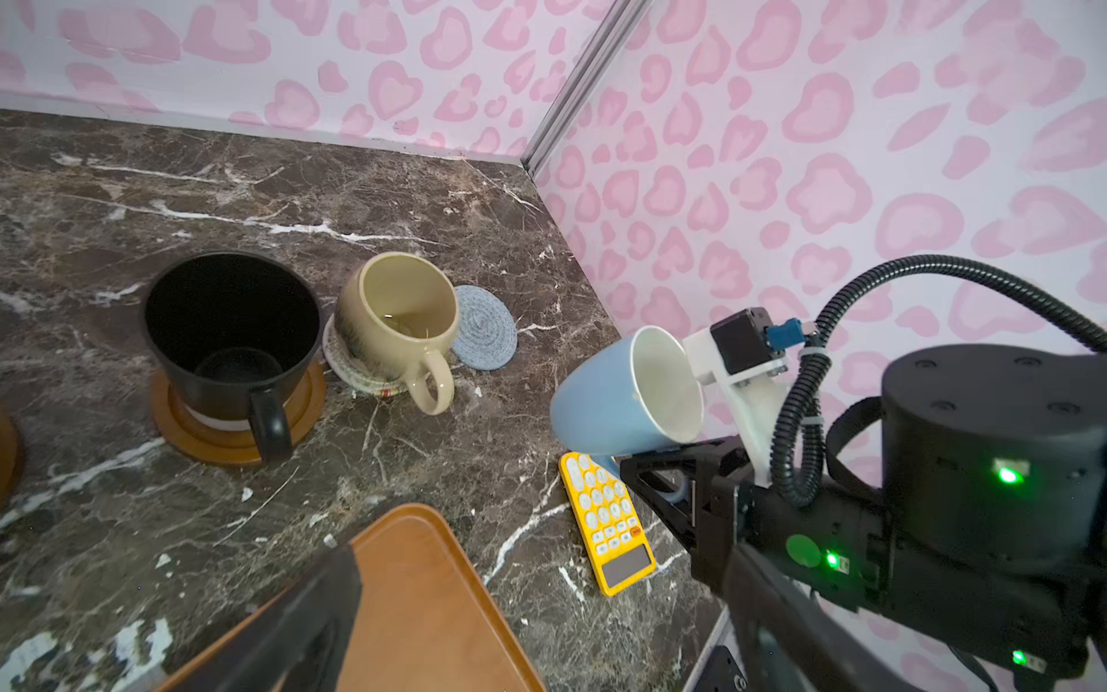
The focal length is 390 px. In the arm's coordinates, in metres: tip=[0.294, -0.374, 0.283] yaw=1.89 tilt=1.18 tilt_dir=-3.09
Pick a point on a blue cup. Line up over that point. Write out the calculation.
Blue cup: at (628, 402)
Where the gripper would land: (326, 625)
Gap right in the picture ≈ 0.119 m
Gap up in the picture ≈ 0.108 m
Picture right, in the arm's axes = (cos(yaw), sin(yaw)) = (cos(1.89), sin(1.89)) = (-0.314, 0.949)
Picture up, in the arm's axes = (-sin(yaw), cos(yaw)) = (-0.949, -0.314)
Move = gap right · picture right + gap up · picture up = 0.119 · (-0.314, 0.949) + 0.108 · (-0.949, -0.314) = (-0.140, 0.079) m
Target = tip + move = (0.294, -0.374) + (-0.140, 0.079) = (0.154, -0.295) m
Length of the move = √((-0.140)² + 0.079²) = 0.161 m
Already lined up (within 0.02 m)? 0.161 ≥ 0.02, so no
